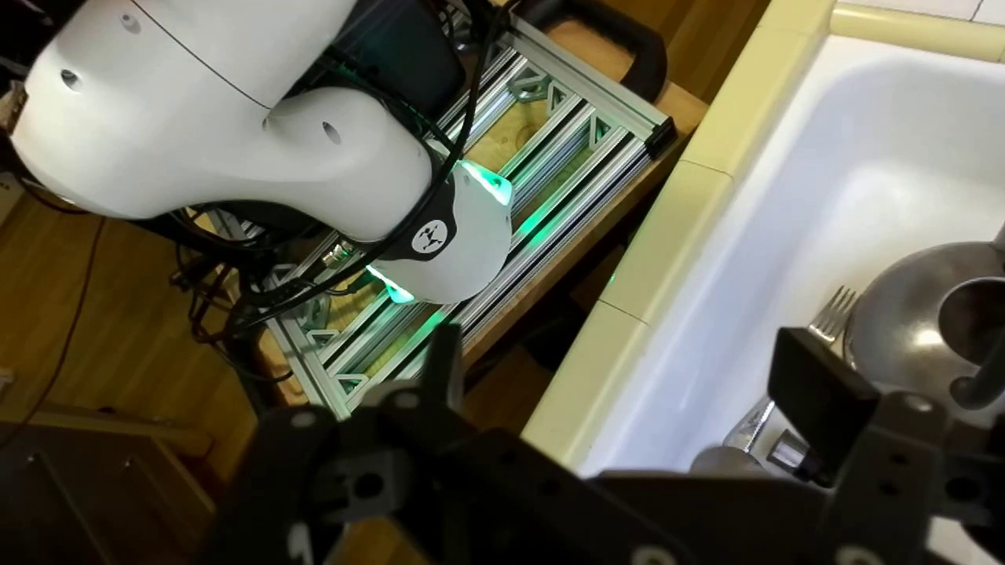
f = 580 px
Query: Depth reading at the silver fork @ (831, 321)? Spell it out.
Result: Six hundred millimetres
